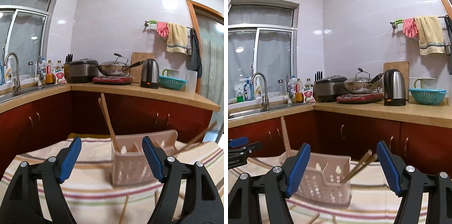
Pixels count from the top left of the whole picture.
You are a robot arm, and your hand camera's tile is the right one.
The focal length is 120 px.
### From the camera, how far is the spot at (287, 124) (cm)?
87.0 cm

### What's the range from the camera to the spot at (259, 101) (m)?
1.158 m

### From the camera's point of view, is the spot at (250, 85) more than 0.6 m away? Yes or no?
Yes

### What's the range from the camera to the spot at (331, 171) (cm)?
30.2 cm

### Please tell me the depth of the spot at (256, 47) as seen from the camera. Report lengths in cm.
111.4 cm

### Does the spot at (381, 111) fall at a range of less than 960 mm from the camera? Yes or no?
Yes

